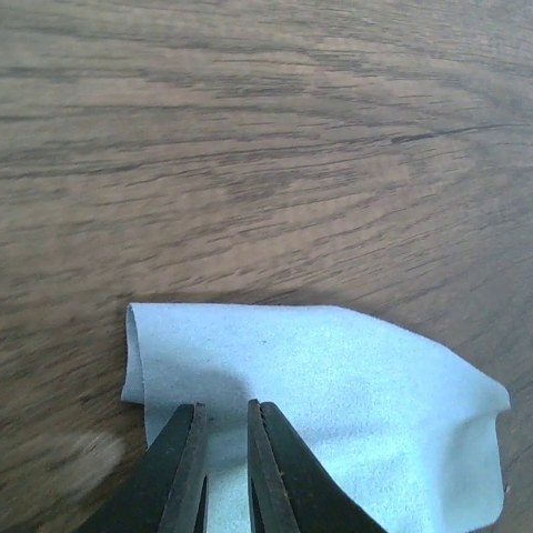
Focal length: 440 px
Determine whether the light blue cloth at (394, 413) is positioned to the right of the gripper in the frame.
Yes.
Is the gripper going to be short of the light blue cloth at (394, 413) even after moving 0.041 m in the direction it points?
No.
